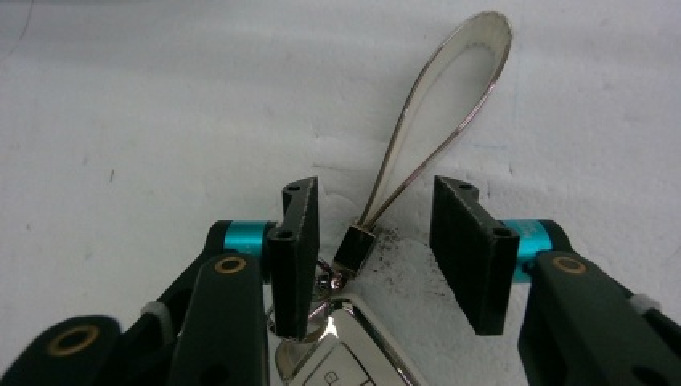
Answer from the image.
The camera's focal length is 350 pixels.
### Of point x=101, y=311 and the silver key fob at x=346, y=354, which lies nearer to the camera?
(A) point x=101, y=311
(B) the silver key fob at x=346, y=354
B

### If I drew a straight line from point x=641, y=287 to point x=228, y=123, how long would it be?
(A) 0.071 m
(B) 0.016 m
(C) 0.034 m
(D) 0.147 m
D

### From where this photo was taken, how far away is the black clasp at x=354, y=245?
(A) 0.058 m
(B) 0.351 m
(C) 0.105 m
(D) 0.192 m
C

